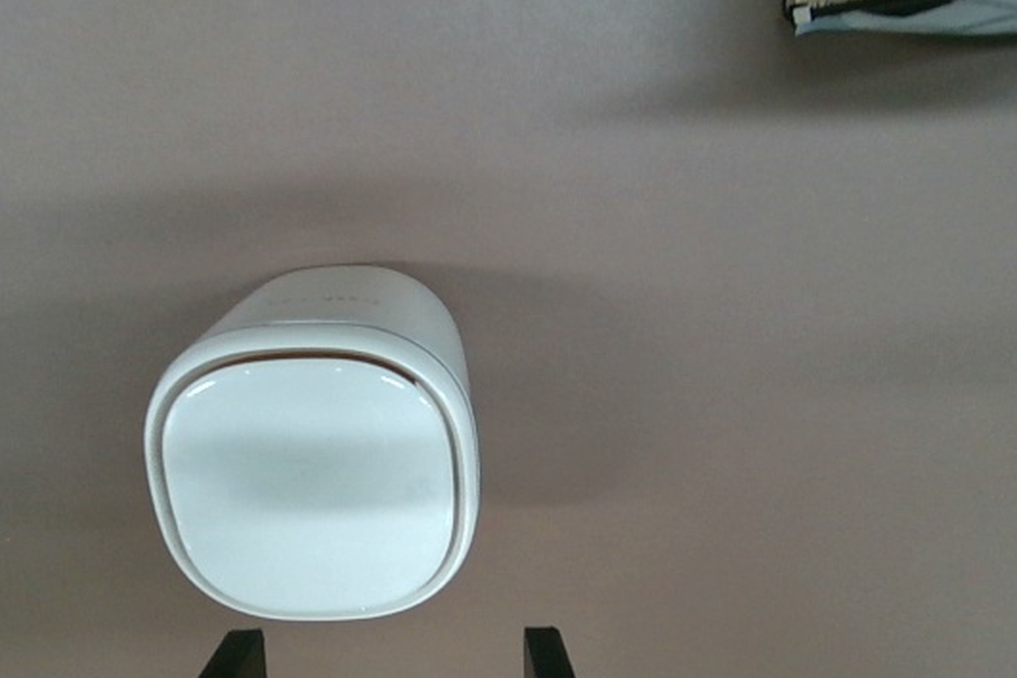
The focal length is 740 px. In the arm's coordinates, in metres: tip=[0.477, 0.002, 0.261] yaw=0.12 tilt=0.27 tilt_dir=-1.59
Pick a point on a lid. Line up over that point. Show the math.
Lid: at (312, 476)
Going straight down, the gripper lands at: (435, 387)
Offset right in the image ~ -0.049 m
Offset up in the image ~ -0.034 m
Image right, in the arm's axes = (cos(yaw), sin(yaw)) = (cos(0.12), sin(0.12)) = (0.993, 0.120)
Image up, in the arm's axes = (-sin(yaw), cos(yaw)) = (-0.120, 0.993)
Move = offset right * image right + offset up * image up = -0.049 * (0.993, 0.120) + (-0.034) * (-0.120, 0.993) = (-0.045, -0.040) m
Target = tip + move = (0.477, 0.002) + (-0.045, -0.040) = (0.432, -0.038) m
Distance to move = sqrt((-0.045)**2 + (-0.040)**2) = 0.060 m
Lined up before moving (within 0.02 m)? 0.060 >= 0.02, so no
